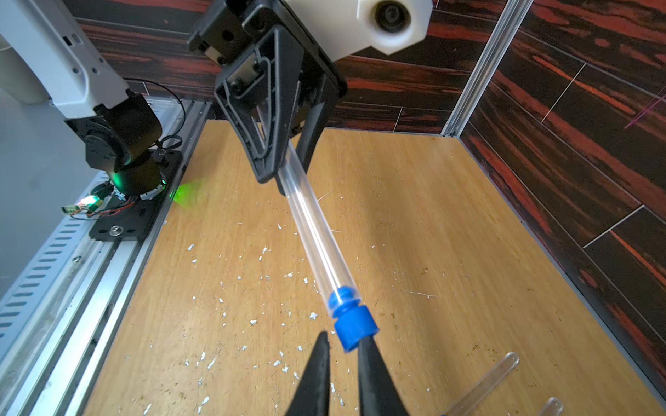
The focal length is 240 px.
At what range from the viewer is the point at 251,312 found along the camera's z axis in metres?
0.33

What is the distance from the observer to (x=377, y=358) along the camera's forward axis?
3.00 inches

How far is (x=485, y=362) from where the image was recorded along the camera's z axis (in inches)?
12.67

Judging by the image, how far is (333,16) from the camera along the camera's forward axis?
14.5 cm

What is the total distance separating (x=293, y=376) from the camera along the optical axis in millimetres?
286

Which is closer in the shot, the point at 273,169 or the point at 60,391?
the point at 273,169

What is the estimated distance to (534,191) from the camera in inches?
20.29

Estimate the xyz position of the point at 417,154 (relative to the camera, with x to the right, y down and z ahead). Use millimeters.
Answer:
(234, -137, 650)

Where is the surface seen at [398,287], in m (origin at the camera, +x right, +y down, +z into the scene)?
(0.105, 0.119, 0.379)

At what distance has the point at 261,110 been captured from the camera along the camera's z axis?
166 millimetres

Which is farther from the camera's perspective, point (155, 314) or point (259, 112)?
point (155, 314)

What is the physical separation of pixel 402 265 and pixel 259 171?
33.1cm

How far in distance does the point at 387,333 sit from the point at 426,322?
0.06 metres

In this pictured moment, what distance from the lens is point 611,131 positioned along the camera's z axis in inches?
15.20

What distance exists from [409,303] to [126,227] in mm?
449

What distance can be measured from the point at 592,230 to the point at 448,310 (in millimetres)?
309

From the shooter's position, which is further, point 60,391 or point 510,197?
point 510,197

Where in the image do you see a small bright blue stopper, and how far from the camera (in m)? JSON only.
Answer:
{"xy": [352, 324], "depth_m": 0.103}
